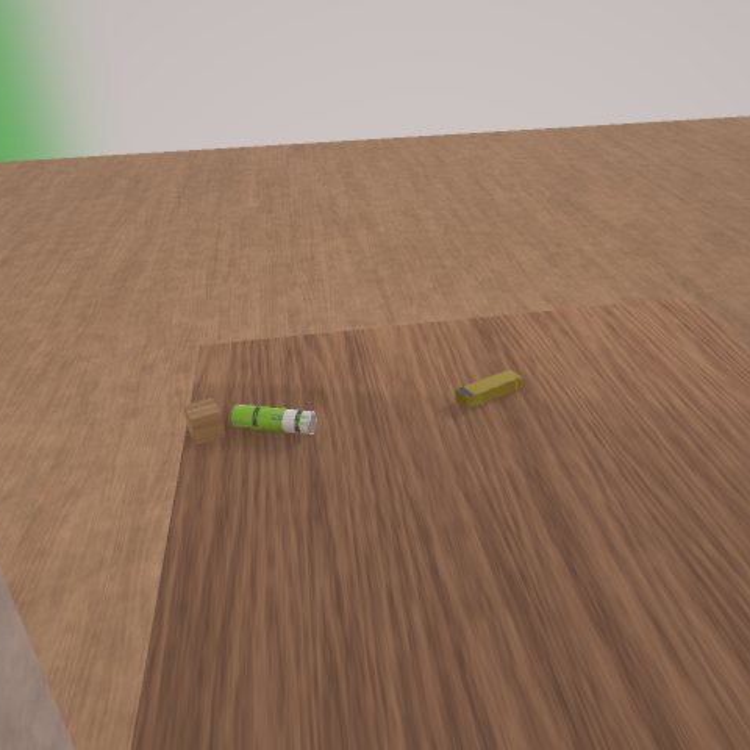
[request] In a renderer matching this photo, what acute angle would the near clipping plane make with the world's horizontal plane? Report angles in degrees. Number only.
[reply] 60
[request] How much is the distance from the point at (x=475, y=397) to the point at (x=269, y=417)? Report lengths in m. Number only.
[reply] 0.167
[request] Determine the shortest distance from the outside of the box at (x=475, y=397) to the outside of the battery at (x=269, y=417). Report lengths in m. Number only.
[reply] 0.117
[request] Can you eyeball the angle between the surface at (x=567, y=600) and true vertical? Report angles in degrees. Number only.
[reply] 90
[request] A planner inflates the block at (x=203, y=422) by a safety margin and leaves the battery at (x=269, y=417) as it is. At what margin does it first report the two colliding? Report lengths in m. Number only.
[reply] 0.007
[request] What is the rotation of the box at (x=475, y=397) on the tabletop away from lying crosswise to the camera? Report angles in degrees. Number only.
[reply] 30
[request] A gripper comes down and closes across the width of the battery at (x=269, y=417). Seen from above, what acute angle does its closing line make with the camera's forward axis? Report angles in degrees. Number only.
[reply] 15
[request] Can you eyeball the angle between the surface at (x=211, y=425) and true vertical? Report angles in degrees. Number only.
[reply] 0
